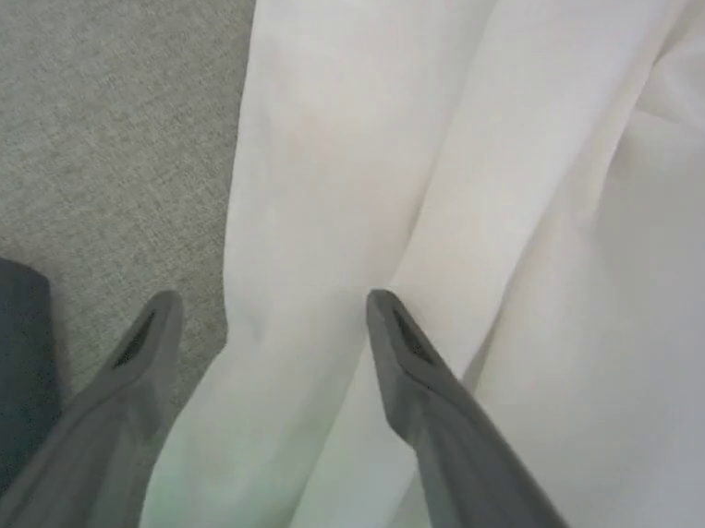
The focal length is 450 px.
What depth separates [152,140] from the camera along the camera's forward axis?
145 mm

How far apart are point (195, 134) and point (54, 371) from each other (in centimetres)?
8.7

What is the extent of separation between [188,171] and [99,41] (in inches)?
2.53

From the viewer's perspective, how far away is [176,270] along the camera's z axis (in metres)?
0.136

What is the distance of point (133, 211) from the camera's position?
0.451 ft

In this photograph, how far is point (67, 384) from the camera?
12.2cm

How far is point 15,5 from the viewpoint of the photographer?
0.481ft

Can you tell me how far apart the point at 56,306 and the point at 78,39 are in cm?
10.0

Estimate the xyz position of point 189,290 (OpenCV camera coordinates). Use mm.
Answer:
(-50, 8, 136)

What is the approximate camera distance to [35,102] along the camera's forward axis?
0.140 m

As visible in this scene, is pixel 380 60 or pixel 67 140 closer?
pixel 67 140

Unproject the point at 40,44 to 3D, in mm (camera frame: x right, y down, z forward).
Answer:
(-114, -80, 146)

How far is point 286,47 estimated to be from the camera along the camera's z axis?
162 millimetres

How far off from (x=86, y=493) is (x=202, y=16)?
0.542 feet

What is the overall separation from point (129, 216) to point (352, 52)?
0.329 ft

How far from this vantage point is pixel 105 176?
5.46 inches

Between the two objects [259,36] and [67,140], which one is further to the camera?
[259,36]

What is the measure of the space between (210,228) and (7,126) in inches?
3.10

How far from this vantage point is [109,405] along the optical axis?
70 millimetres

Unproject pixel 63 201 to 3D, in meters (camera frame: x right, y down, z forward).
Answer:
(-0.093, -0.020, 0.133)
